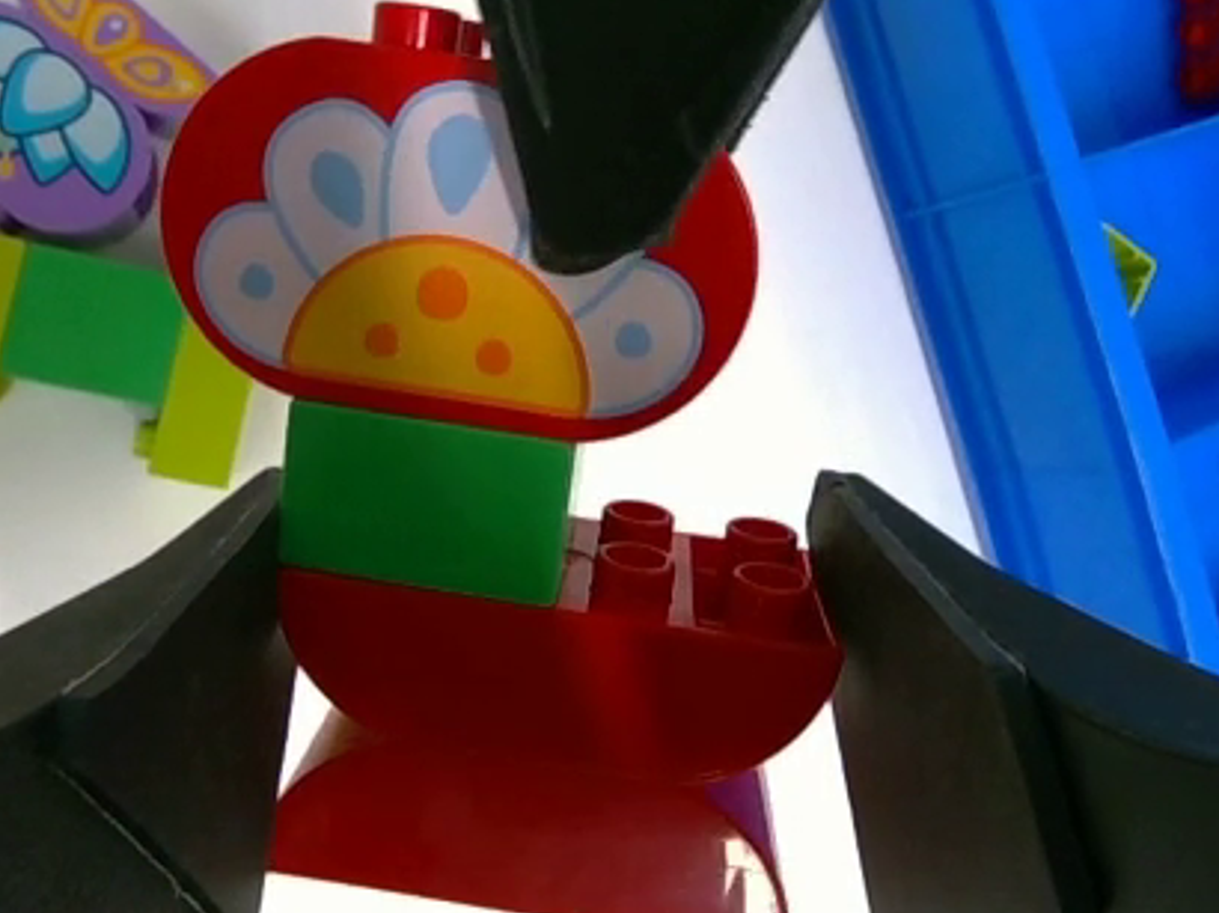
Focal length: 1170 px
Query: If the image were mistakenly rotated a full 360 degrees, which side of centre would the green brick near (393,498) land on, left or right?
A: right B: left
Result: B
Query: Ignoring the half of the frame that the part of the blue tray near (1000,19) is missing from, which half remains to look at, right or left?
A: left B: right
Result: B
